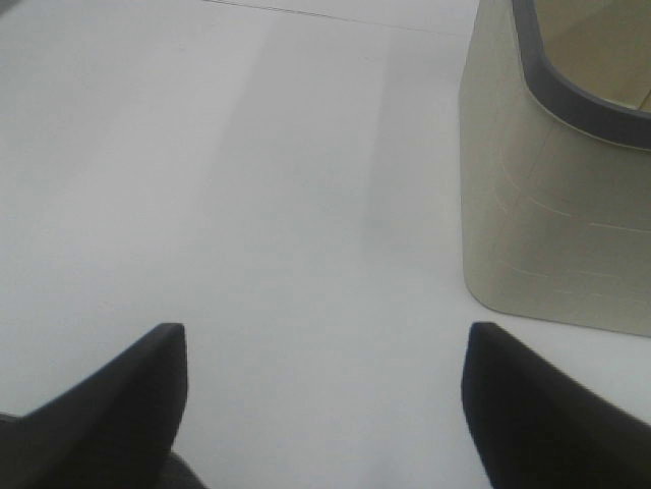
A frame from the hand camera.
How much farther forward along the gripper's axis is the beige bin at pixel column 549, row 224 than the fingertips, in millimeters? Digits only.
188
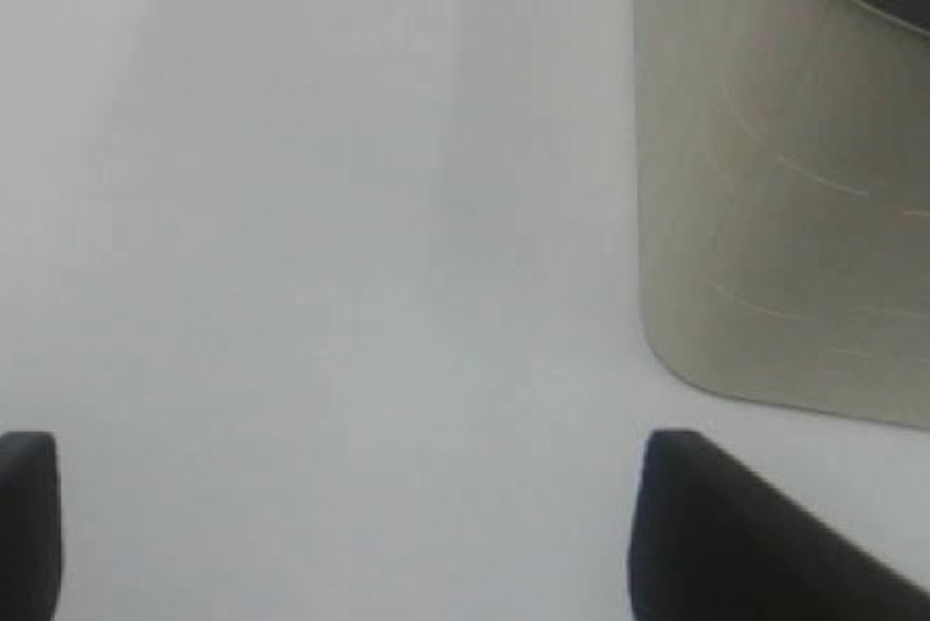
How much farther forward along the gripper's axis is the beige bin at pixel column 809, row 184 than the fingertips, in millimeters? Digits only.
184
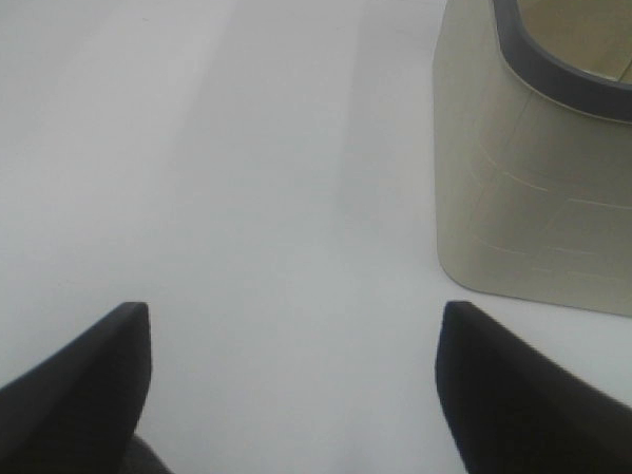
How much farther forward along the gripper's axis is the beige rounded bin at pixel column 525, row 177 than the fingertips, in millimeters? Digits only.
183
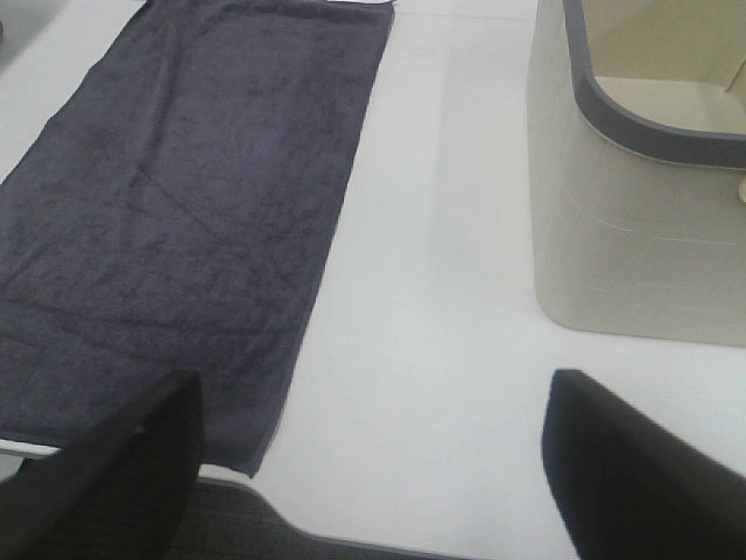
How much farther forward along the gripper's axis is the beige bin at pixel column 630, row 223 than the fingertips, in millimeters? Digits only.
217
